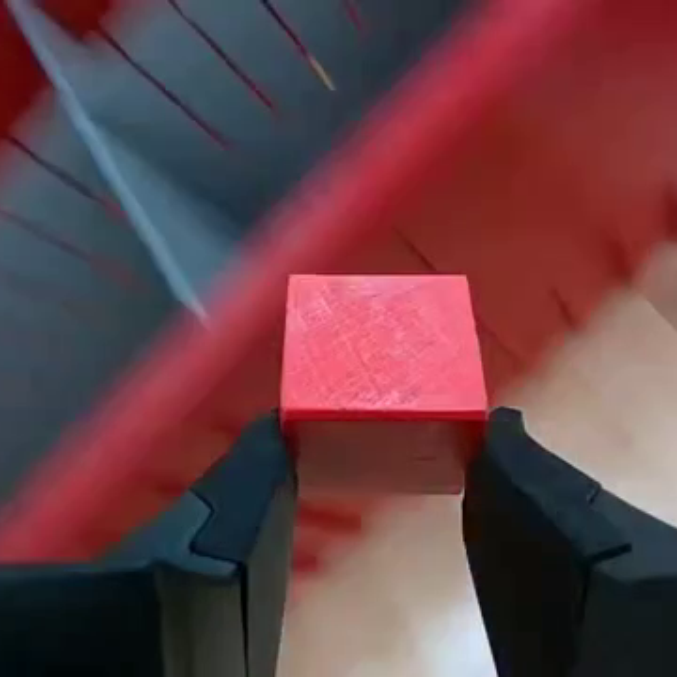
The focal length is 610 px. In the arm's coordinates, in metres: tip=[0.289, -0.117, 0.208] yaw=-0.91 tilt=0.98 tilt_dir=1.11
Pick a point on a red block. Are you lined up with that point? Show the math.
Red block: pixel (384, 358)
Going straight down, the gripper lands at: (387, 441)
Offset right in the image ≈ 0.008 m
Offset up in the image ≈ 0.007 m
Image right, in the arm's axes = (cos(yaw), sin(yaw)) = (cos(-0.91), sin(-0.91)) = (0.614, -0.790)
Image up, in the arm's axes = (-sin(yaw), cos(yaw)) = (0.790, 0.614)
Move = offset right × image right + offset up × image up = 0.008 × (0.614, -0.790) + 0.007 × (0.790, 0.614) = (0.010, -0.002) m
Target = tip + move = (0.289, -0.117) + (0.010, -0.002) = (0.299, -0.119) m
Length of the move = √(0.010² + (-0.002)²) = 0.010 m
Lined up (within 0.02 m)? 0.010 < 0.02, so yes
